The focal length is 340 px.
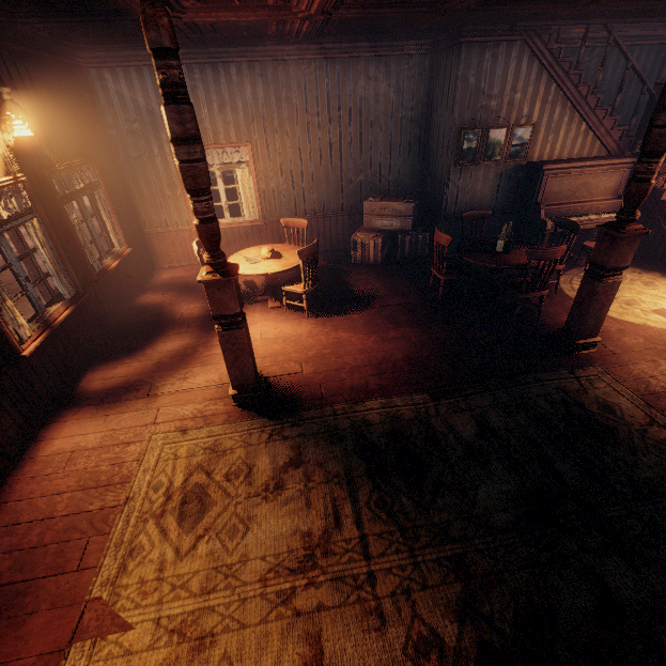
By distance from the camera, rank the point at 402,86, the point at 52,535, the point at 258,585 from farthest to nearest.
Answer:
1. the point at 402,86
2. the point at 52,535
3. the point at 258,585

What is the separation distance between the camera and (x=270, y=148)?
718 cm

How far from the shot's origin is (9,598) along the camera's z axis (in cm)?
255

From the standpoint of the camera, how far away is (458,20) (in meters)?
5.12

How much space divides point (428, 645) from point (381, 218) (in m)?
6.89

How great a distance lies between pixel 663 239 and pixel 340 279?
6446 millimetres

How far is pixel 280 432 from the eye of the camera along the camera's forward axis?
3698 mm

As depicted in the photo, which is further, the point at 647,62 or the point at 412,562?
the point at 647,62

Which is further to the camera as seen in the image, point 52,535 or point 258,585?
point 52,535

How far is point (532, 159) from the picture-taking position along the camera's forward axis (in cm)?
694

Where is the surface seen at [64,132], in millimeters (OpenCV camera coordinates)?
(-4120, -3083, 5230)

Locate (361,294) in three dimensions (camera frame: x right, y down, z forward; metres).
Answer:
(0.54, -0.72, 6.42)

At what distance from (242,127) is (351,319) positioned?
463cm

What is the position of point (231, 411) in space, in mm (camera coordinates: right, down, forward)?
(-1209, 925, 4057)

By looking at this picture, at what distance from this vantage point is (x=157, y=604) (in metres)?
2.45

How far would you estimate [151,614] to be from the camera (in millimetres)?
2409

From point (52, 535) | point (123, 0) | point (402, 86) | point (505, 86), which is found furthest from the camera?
point (402, 86)

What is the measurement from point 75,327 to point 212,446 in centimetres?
294

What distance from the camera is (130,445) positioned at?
12.1ft

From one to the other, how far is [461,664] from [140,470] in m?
3.07

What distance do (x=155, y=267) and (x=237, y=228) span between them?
2184 millimetres

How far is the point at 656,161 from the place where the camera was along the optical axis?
11.3 ft
